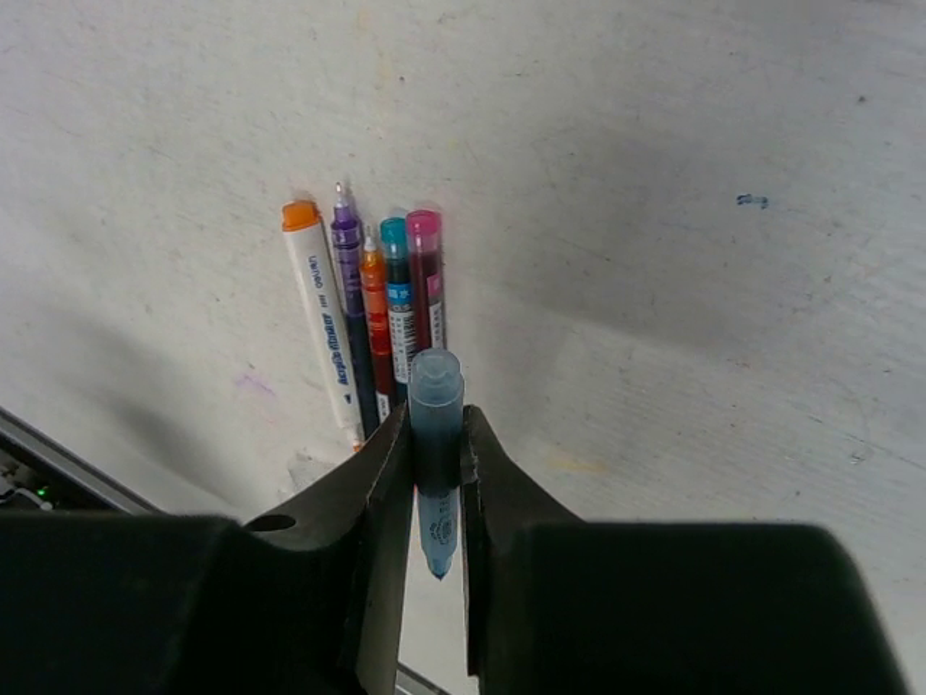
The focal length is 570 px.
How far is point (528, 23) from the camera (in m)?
0.14
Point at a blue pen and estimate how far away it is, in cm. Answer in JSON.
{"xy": [436, 390], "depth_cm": 13.3}
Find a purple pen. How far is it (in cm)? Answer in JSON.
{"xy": [345, 228], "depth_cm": 18.5}
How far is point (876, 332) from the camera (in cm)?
13.5
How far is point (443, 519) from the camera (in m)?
0.15
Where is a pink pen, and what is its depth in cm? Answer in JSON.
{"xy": [423, 223], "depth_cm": 17.2}
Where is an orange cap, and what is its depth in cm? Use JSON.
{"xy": [300, 213], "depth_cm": 19.1}
